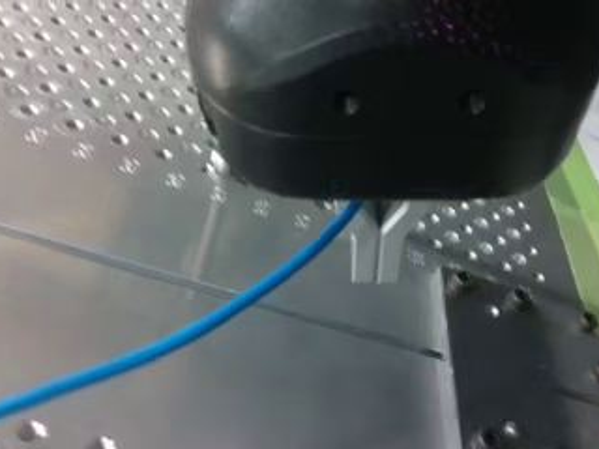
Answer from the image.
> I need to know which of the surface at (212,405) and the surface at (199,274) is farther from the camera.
The surface at (199,274).
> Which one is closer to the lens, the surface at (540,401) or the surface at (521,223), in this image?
The surface at (540,401).
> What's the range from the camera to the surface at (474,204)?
0.323 metres.
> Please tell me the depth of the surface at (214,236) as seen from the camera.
0.243 metres.
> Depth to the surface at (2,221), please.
0.216 metres.
